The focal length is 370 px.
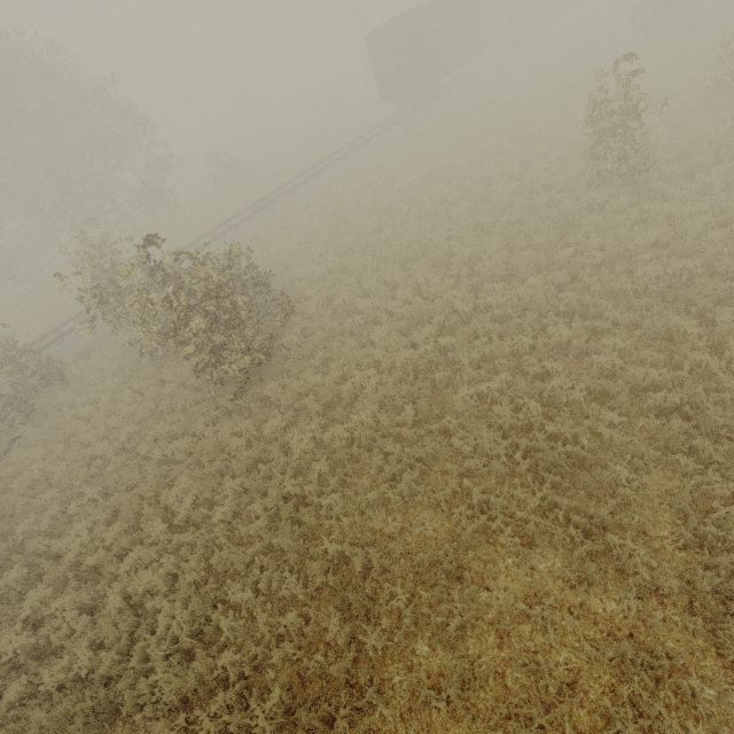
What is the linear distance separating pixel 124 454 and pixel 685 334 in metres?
14.7

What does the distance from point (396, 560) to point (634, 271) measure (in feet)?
29.2

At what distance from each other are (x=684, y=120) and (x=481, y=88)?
53.4ft

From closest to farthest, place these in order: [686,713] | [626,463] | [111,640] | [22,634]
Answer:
1. [686,713]
2. [626,463]
3. [111,640]
4. [22,634]

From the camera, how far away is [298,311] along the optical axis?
13.3 metres

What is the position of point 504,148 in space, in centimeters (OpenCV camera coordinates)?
(647, -1031, 1731)

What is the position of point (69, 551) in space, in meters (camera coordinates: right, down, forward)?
(-7.44, 4.60, 9.17)

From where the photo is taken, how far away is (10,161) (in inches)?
856

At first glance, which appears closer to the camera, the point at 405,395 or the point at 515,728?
the point at 515,728

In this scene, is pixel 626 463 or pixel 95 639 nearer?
pixel 626 463

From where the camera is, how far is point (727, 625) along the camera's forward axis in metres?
4.56

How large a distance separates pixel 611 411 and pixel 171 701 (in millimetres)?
9651

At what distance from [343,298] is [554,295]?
262 inches

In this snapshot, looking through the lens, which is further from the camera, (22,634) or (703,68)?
(703,68)

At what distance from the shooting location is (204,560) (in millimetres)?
7793

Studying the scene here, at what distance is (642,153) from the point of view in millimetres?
11703

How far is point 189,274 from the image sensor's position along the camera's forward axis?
8539 mm

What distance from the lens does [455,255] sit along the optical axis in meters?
12.6

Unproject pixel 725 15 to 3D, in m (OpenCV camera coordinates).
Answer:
(19.17, -18.80, 19.62)

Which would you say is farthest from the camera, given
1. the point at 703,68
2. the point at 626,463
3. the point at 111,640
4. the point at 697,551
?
the point at 703,68

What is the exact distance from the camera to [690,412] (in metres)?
6.70
